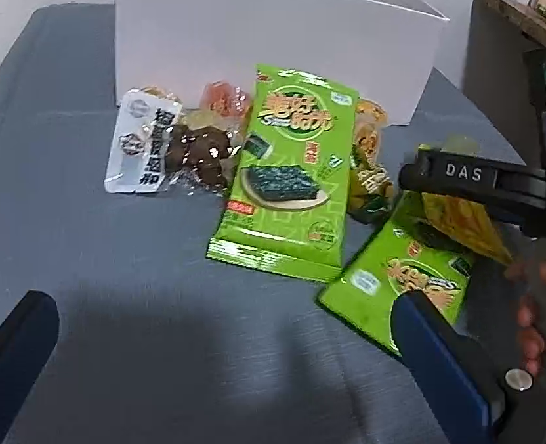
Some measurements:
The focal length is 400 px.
depth of point (184,345):
197 millimetres.
proximity winner point (422,272) vs point (451,142):
Point (422,272).
point (105,226) depth estimate:
234 millimetres.
point (432,71) observed depth:
527 millimetres.
point (317,232) depth value:
238 millimetres.
point (17,236) z distance from camera:
212 millimetres.
est. distance point (432,71) to point (422,272):
400 millimetres.
